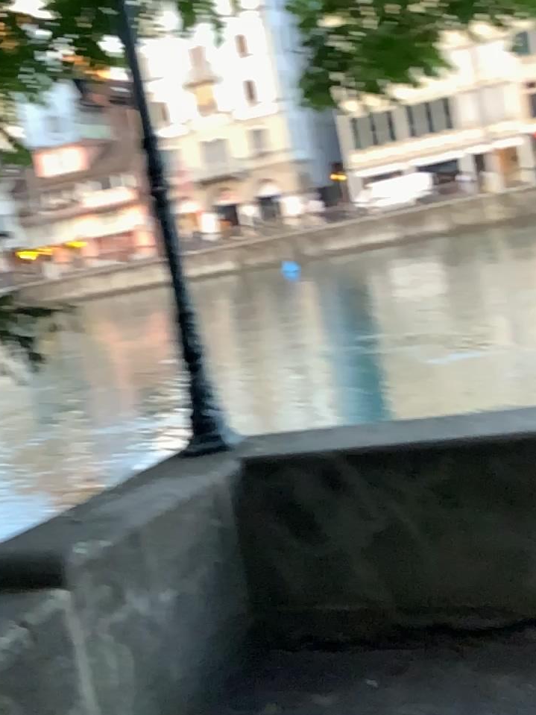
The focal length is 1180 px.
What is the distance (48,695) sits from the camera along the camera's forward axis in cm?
323

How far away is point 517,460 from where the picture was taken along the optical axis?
403cm

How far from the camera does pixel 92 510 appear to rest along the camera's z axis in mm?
3903

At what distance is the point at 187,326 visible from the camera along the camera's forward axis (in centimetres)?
471

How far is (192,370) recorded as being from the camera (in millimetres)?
4726

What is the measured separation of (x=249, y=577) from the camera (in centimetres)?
452

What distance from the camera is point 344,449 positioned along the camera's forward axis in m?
4.35

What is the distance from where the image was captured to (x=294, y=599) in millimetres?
4493
